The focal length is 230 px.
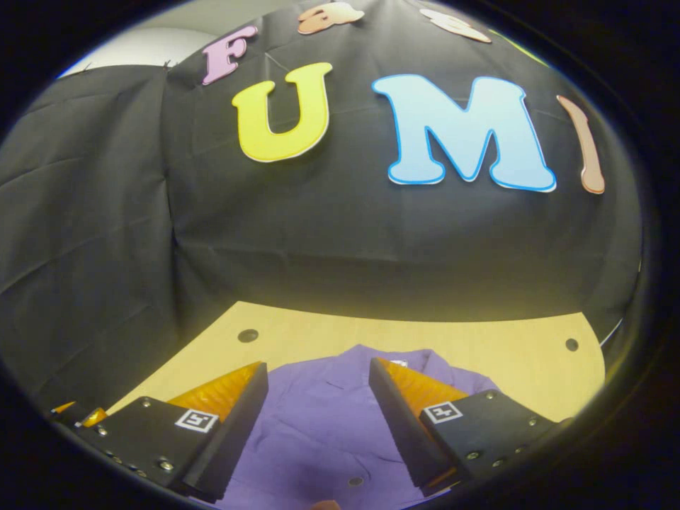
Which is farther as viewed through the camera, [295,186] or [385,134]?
[295,186]

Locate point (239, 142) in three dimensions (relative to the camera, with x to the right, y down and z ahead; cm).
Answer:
(-26.1, -35.3, 50.1)

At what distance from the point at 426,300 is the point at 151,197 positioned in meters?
0.968

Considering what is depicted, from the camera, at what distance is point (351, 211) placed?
0.474m

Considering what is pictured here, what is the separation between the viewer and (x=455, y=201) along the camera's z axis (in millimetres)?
388

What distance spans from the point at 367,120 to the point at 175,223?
0.762 m

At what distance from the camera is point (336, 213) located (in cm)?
48.7

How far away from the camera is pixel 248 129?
0.480 metres

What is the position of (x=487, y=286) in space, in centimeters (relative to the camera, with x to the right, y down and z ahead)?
(32.8, 7.4, 41.9)

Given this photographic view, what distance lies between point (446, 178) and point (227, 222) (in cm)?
57.8

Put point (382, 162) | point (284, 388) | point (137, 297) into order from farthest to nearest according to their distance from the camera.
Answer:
point (137, 297) → point (382, 162) → point (284, 388)

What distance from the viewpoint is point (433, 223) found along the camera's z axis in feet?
1.377

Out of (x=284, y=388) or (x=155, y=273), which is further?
(x=155, y=273)

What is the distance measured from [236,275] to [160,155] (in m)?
0.635

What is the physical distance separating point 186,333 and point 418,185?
3.609 feet

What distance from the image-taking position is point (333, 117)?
16.39 inches

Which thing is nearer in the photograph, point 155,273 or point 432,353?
point 432,353

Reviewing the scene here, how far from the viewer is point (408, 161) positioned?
0.400 m

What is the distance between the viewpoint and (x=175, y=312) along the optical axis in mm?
756

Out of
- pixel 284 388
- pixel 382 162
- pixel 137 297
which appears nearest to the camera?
pixel 284 388

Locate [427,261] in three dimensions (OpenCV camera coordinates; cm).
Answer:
(18.4, 1.3, 45.1)

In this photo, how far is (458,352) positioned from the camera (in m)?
0.373

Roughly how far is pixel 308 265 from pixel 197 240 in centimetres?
43.7
